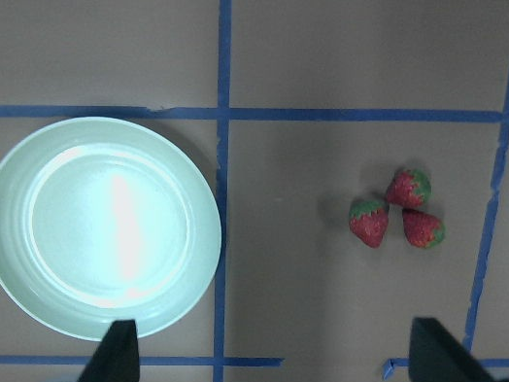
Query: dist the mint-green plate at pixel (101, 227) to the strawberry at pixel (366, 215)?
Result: Approximately 22.7 centimeters
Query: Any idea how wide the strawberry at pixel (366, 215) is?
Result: Approximately 3.1 centimeters
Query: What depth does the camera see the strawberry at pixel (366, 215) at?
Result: Approximately 37.6 centimeters
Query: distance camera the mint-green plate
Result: Approximately 39.7 centimeters
